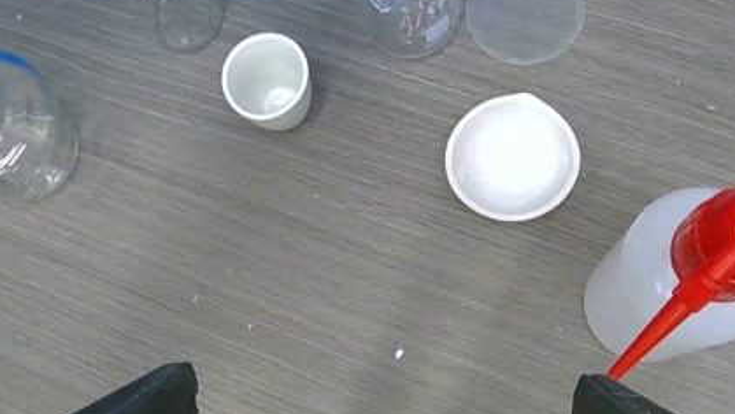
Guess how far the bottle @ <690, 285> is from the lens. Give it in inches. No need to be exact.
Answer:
roughly 8 inches
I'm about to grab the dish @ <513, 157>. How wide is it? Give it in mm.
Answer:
roughly 65 millimeters
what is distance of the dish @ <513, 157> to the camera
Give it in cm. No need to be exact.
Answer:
roughly 35 centimeters
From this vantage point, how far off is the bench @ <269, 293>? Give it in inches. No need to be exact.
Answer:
roughly 14 inches
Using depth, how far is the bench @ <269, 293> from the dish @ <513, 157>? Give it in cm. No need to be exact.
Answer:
roughly 15 centimeters
